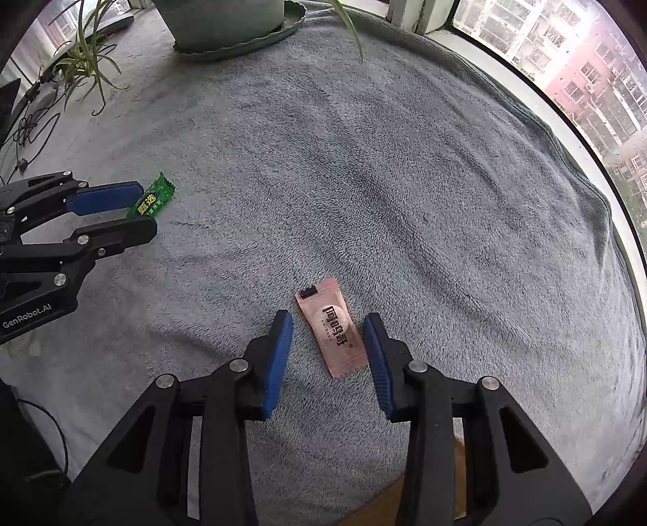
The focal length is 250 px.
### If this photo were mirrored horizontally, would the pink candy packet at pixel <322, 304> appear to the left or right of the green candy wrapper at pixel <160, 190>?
left

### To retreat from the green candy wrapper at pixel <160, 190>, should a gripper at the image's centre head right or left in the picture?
right

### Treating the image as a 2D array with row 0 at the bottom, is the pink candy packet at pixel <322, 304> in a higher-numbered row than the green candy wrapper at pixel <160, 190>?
no

